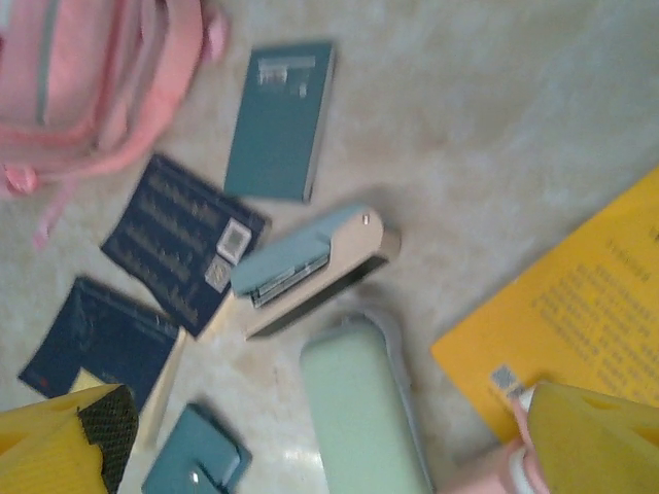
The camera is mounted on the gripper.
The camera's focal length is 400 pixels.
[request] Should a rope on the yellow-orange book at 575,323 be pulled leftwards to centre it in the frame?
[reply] yes
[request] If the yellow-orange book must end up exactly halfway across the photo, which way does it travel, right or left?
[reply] left
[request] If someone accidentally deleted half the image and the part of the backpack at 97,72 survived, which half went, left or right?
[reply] right
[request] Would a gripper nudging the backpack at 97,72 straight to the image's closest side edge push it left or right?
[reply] left
